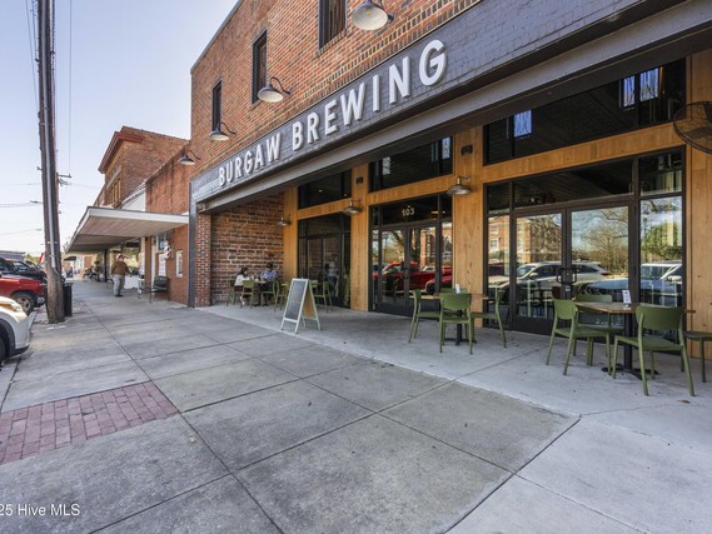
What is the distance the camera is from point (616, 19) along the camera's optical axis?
2808mm

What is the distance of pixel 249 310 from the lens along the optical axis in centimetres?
1022

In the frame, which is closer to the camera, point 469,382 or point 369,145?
point 469,382

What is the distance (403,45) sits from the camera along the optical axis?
4704 millimetres

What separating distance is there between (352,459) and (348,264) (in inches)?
316

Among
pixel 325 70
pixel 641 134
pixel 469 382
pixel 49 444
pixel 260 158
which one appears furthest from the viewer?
pixel 260 158

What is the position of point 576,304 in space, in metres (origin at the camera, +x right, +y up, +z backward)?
(2.71, -0.46, -4.38)

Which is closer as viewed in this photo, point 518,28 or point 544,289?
point 518,28

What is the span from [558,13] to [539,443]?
3.57 meters

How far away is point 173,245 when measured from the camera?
13325mm

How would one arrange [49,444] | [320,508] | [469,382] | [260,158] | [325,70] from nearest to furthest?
1. [320,508]
2. [49,444]
3. [469,382]
4. [325,70]
5. [260,158]

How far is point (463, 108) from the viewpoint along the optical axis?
4136 millimetres

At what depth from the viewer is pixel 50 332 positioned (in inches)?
305

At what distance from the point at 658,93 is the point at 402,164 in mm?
4980

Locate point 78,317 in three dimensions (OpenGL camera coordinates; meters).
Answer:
(-7.35, -1.33, -9.89)

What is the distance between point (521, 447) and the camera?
2.60 metres

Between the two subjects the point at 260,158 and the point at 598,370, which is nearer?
the point at 598,370

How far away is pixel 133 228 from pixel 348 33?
37.1 ft

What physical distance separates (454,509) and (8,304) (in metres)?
6.31

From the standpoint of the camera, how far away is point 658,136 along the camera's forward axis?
5.07 metres

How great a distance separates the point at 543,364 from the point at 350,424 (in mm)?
2876

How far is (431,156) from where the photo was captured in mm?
8212

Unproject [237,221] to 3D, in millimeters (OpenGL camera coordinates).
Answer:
(-3853, 1469, -11958)
